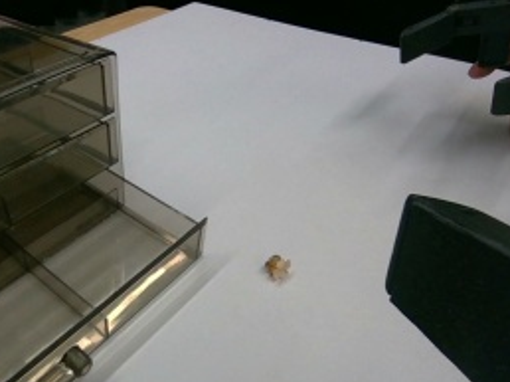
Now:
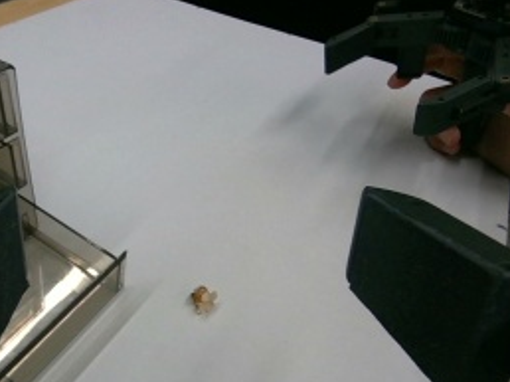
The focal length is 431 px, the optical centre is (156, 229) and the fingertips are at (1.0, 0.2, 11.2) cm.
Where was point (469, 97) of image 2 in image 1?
out of view
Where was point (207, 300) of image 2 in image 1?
[281, 267]
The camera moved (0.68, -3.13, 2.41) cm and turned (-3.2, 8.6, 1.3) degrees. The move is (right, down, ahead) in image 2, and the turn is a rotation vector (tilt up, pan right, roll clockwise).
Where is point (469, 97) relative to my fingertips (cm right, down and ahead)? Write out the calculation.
Match in image 1: out of view, so can't triangulate
Estimated depth ≈ 24.5 cm
Right of the camera ≈ 18.0 cm
Down from the camera ≈ -7.6 cm
From the fingertips = (right, down, depth) - fingertips = (18.0, -7.6, 24.5) - (1.0, 0.2, 11.2) = (17.0, -7.8, 13.3) cm
Between the fingers? no
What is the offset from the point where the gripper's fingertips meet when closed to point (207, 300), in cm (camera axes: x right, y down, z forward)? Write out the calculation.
Match in image 1: (281, 267)
Lens distortion: small
With the camera's turn undone = (281, 267) rotated by (3.2, -8.6, -1.3) degrees = (214, 240)
Parallax in y = 240 - 300 = -60 px
Pixels from centre = 240 - 229 = 11 px
Depth = (focal length · move down - pixels from centre · move ahead) / parallax = (431 · (-3.13) - 11 · 2.41) / (-60) = (-1349.03 - 26.51) / (-60) = -1375.54 / (-60) = 22.9 cm
Right of the camera = (x - centre x) · depth / focal length = (207 - 156) · 22.9 / 431 = 2.7 cm
Down from the camera = (y - centre y) · depth / focal length = (300 - 229) · 22.9 / 431 = 3.8 cm
From the fingertips = (right, down, depth) - fingertips = (2.7, 3.8, 22.9) - (1.0, 0.2, 11.2) = (1.7, 3.6, 11.7) cm
Between the fingers? no
